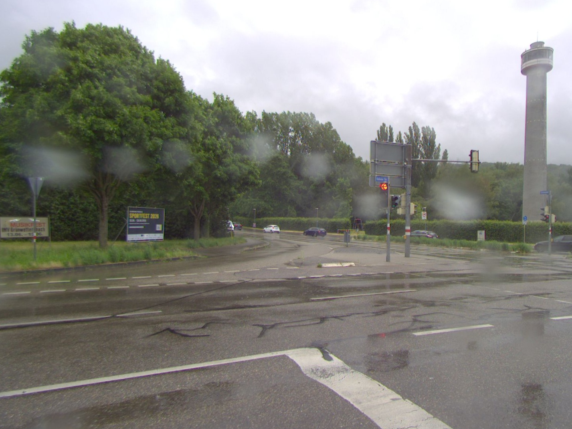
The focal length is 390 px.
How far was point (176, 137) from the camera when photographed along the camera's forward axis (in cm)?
2184

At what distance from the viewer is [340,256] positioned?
18.3 meters

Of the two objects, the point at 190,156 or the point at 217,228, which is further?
the point at 217,228

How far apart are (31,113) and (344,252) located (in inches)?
626

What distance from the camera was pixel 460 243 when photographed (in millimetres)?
33056

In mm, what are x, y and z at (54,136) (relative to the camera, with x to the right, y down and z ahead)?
(-10011, -3227, 18492)

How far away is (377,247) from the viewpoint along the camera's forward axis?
2370 centimetres

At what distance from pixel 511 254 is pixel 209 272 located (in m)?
24.8

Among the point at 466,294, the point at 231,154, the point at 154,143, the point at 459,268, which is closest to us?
the point at 466,294

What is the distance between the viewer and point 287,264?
1453cm

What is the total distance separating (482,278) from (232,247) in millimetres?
16921

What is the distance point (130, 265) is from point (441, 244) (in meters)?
28.3

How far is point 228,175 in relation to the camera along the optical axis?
1187 inches

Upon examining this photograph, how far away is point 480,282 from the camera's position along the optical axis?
34.1 feet

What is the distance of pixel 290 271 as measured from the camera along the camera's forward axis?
13.1 meters

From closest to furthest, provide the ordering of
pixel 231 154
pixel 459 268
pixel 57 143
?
1. pixel 459 268
2. pixel 57 143
3. pixel 231 154

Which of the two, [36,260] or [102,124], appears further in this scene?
[102,124]

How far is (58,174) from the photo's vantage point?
78.6 feet

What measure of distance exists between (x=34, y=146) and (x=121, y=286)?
14547 mm

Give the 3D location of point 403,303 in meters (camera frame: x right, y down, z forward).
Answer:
(6.43, 4.65, 20.81)

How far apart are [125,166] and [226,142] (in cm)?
820

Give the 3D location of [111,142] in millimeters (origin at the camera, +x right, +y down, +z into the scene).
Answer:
(-8198, -3254, 19849)
